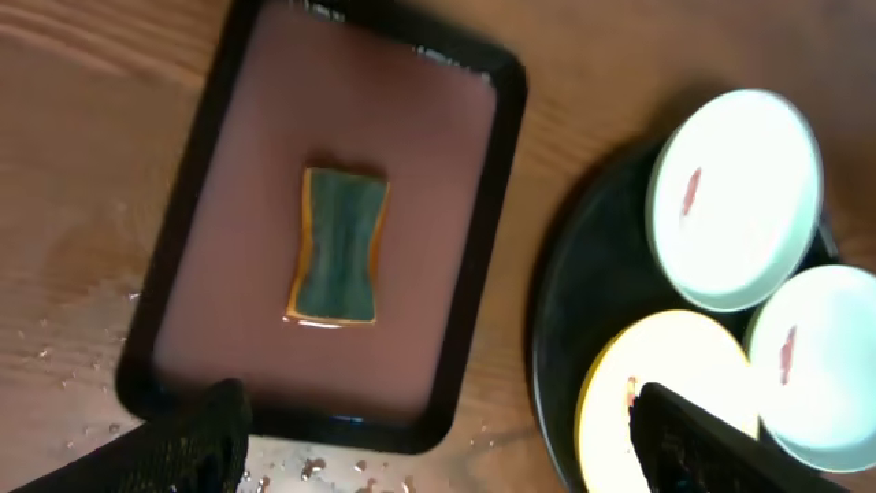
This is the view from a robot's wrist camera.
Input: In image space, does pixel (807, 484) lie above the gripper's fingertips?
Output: no
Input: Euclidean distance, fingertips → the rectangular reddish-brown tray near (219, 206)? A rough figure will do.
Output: around 23 centimetres
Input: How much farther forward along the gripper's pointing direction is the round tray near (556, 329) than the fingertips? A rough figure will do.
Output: around 21 centimetres
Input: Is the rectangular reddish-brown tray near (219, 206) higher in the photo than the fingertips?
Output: yes
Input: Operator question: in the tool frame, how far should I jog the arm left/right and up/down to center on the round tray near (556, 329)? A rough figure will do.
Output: right 9 centimetres, then down 14 centimetres
